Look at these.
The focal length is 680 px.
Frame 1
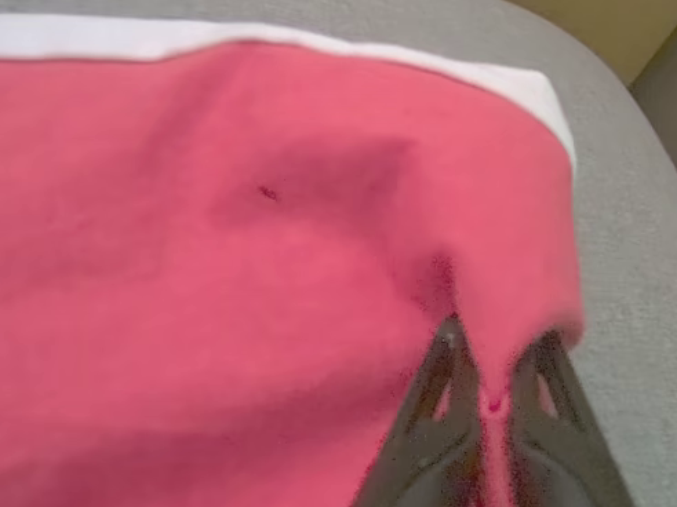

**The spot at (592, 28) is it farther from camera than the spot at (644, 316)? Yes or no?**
Yes

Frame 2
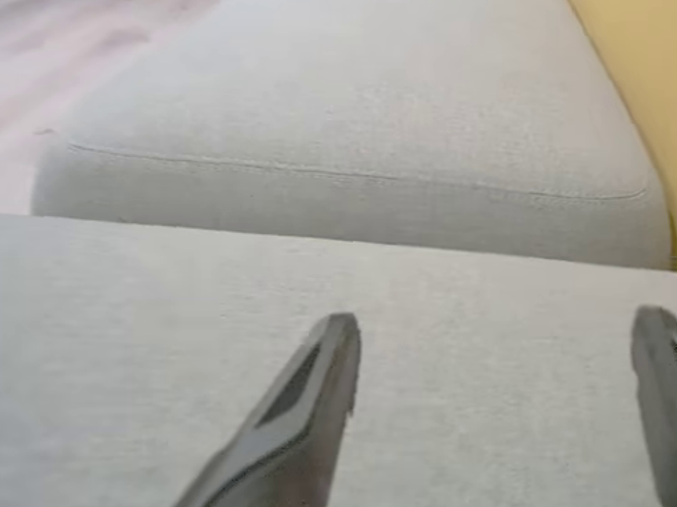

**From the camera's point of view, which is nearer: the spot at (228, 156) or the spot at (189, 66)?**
The spot at (228, 156)

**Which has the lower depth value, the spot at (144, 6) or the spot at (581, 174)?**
The spot at (581, 174)

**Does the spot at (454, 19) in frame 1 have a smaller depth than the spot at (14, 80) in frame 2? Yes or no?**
Yes

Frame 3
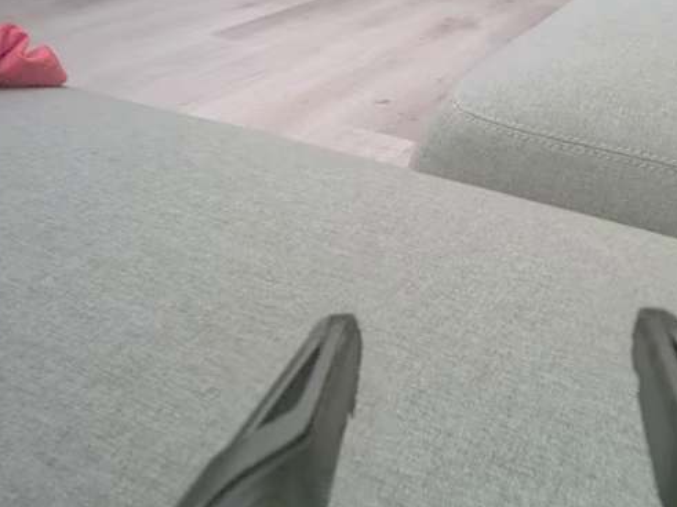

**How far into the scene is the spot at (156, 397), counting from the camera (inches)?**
~8.0 inches

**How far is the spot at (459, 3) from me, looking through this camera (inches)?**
~86.5 inches

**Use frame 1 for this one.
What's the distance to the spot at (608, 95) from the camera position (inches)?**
~13.2 inches

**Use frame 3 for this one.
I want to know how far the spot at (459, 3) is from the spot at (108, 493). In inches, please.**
~88.4 inches

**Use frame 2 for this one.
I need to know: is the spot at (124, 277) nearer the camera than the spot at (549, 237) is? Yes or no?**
Yes

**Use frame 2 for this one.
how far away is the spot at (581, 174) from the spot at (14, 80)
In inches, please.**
~60.3 inches

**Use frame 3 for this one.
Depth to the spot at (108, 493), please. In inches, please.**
~6.9 inches

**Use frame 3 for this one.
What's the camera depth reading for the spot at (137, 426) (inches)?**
~7.6 inches

